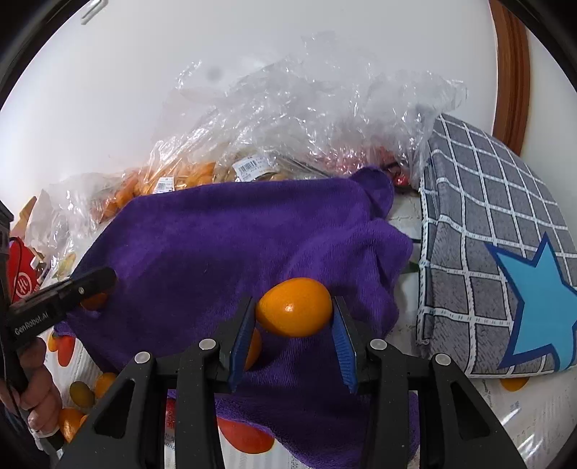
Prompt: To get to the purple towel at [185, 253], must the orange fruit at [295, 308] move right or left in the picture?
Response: left

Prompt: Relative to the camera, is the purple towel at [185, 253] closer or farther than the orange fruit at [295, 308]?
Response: farther

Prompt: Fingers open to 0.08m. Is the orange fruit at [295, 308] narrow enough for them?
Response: yes

